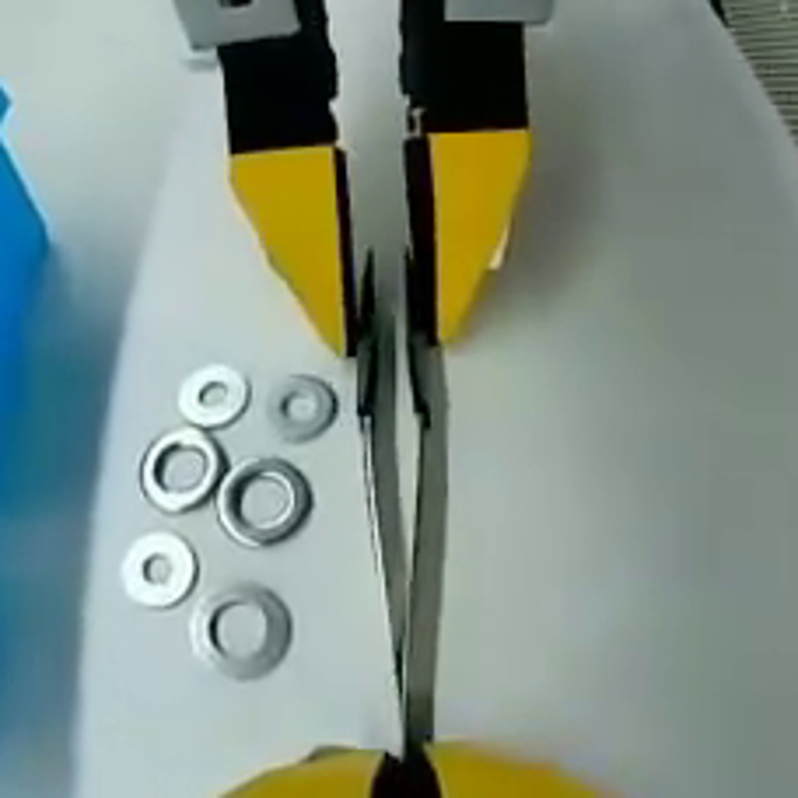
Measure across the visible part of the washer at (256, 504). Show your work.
True size: about 1.9 cm
Edge pixels: (218, 504), (309, 504)
Size in the image = 309 - 218 = 91 px
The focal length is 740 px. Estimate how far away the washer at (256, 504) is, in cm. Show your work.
Distance from the camera = focal length * true size / size in the image = 740 * 1.9 / 91 = 15.5 cm
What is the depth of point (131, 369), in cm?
16.7
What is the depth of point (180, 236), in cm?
18.8
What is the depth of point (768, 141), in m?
0.199
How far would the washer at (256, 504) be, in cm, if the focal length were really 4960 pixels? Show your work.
Distance from the camera = focal length * true size / size in the image = 4960 * 1.9 / 91 = 103.6 cm
